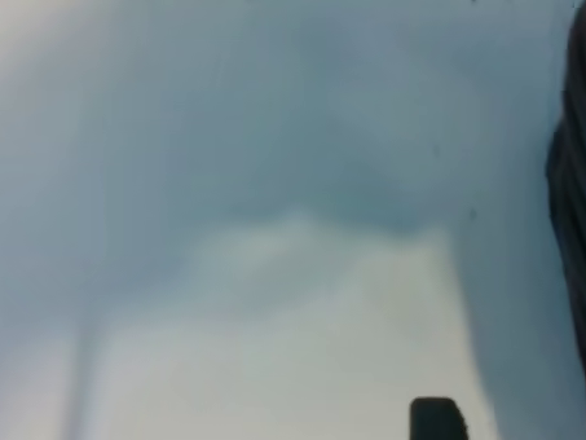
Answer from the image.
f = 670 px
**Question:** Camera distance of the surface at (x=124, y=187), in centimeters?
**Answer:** approximately 23.2 centimeters

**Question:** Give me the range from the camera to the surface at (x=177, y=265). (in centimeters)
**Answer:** approximately 23.2 centimeters

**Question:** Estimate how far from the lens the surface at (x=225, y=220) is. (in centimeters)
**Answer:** approximately 23.2 centimeters

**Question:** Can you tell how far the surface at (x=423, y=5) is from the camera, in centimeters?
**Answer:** approximately 24.1 centimeters

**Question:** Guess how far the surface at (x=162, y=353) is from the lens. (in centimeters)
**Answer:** approximately 23.0 centimeters

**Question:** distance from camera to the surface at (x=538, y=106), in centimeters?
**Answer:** approximately 24.2 centimeters

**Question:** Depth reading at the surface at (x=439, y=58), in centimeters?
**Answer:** approximately 24.0 centimeters

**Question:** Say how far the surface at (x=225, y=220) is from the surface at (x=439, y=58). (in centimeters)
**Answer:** approximately 9.6 centimeters

